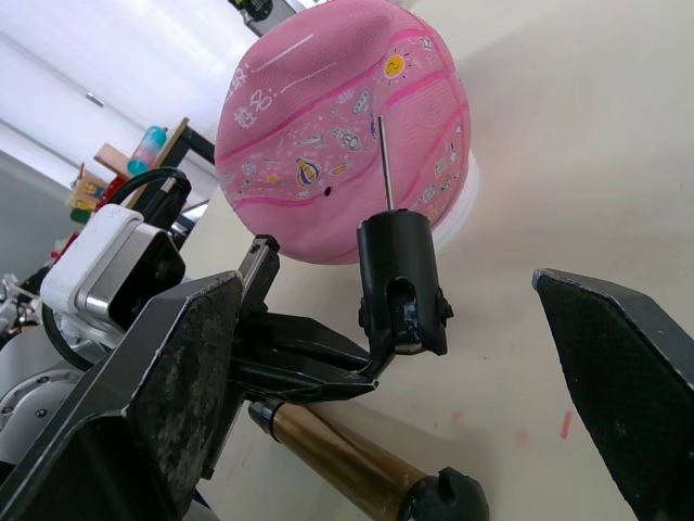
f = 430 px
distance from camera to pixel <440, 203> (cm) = 24.6
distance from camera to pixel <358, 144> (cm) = 26.6
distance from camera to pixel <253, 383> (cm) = 18.5
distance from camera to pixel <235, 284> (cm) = 10.3
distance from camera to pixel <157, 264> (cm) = 17.9
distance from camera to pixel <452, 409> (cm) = 21.4
